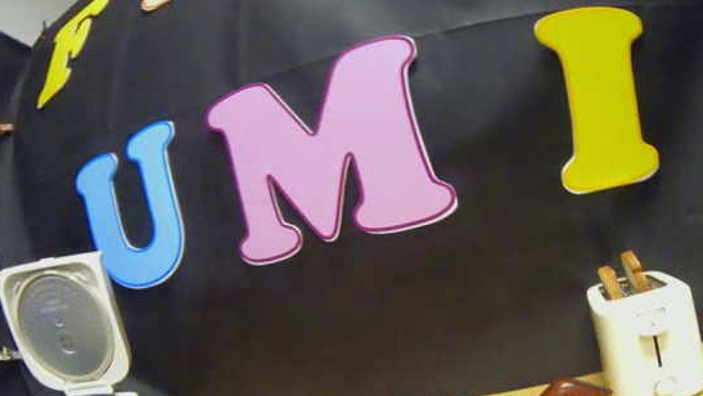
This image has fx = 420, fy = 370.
- the point at column 451, row 139 distance to camera: 55 cm
- the point at column 252, row 265 or the point at column 444, row 223 nearer camera: the point at column 444, row 223
- the point at column 444, row 223 to the point at column 131, row 184 dist: 59 cm
- line length the point at column 297, row 161 to the point at column 252, row 265: 20 cm
- range delta the point at column 160, row 40 minus the point at column 297, row 161: 12 cm
- line length the point at column 160, row 40 to the point at column 169, row 333: 65 cm
